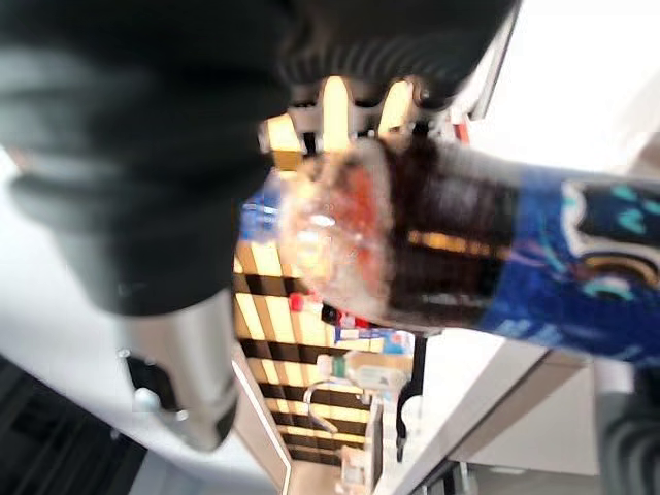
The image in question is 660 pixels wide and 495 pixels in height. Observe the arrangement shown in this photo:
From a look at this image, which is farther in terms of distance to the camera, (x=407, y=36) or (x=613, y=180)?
(x=613, y=180)

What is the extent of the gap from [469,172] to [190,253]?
0.091 m

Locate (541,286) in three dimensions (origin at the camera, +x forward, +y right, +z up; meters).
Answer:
(0.103, 0.072, -0.007)

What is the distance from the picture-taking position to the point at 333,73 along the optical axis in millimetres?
81

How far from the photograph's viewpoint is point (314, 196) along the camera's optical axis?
0.112 meters

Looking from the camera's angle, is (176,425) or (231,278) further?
(176,425)

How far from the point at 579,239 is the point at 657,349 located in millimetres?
44

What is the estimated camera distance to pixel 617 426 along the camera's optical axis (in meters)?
0.109

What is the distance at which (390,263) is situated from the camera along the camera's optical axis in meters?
0.105

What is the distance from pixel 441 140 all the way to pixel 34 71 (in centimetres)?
11.2

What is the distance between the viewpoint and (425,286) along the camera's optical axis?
10.5 centimetres

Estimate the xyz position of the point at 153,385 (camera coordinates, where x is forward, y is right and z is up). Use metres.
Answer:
(0.094, -0.046, -0.035)

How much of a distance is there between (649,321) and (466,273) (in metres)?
0.057

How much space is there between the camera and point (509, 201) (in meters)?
0.105

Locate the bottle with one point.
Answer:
[464,248]

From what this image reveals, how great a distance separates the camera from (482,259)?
0.336 ft

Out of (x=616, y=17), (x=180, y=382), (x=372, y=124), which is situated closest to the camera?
(x=180, y=382)

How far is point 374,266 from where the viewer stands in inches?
4.20
